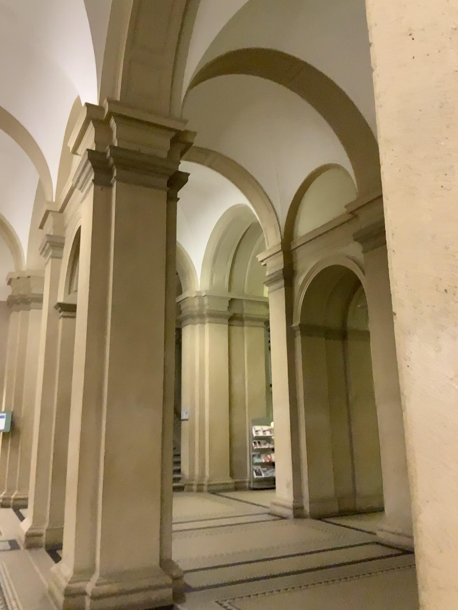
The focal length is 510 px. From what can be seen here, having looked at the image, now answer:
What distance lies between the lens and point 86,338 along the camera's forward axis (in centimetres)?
489

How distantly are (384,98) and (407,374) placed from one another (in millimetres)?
805

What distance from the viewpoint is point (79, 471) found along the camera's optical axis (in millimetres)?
4570

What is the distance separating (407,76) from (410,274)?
0.56 meters

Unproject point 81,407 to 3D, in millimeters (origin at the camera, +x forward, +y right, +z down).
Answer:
(4727, -1367, 1015)

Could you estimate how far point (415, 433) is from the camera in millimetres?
1270

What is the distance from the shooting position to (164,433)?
491 cm

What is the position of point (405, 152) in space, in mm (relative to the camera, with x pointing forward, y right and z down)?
(1382, 483, -397)

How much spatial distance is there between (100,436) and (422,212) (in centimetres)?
398

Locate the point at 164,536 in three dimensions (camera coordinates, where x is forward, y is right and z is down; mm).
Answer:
(4762, -594, 2230)

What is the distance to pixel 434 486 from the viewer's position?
3.95 ft

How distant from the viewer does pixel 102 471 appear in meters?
4.53

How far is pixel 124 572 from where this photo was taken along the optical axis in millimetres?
4402

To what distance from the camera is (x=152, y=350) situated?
485 centimetres

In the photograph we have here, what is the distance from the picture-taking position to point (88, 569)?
4.36m

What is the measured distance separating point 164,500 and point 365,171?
3.93 metres
